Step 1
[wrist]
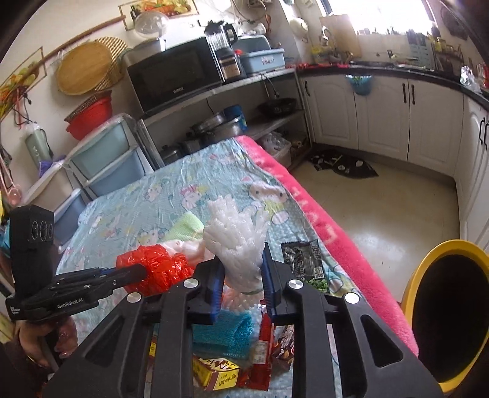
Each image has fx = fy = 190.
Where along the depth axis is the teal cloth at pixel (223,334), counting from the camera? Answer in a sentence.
It's roughly 153 millimeters from the lens.

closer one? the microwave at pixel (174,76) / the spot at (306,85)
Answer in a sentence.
It looks like the microwave at pixel (174,76) is nearer.

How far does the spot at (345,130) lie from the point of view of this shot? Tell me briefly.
1198 millimeters.

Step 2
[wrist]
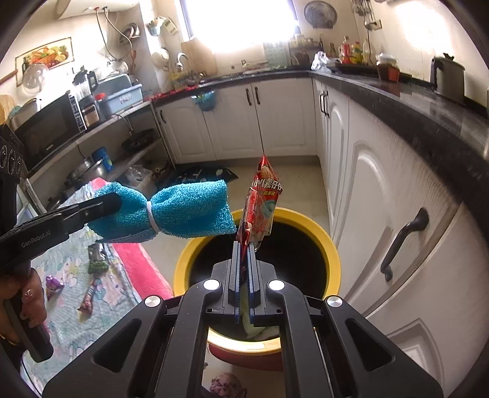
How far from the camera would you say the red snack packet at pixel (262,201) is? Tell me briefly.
139 millimeters.

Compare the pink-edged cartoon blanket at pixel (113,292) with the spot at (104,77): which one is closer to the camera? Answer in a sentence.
It's the pink-edged cartoon blanket at pixel (113,292).

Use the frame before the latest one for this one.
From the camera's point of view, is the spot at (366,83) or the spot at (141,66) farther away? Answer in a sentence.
The spot at (366,83) lies farther out.

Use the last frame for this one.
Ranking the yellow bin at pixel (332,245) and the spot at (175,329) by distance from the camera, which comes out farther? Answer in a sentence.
The yellow bin at pixel (332,245) is more distant.

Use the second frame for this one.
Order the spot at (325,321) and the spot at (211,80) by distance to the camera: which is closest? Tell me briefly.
the spot at (325,321)

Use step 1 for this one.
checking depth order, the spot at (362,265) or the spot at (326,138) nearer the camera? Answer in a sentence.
The spot at (362,265) sits closer.

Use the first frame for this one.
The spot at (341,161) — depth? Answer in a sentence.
The spot at (341,161) sits about 1293 millimeters away.

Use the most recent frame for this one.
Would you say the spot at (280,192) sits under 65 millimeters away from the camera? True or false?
False.

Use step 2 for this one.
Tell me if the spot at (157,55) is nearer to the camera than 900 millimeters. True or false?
False.

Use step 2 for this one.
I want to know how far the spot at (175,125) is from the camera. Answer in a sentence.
It's 1424 millimeters away.

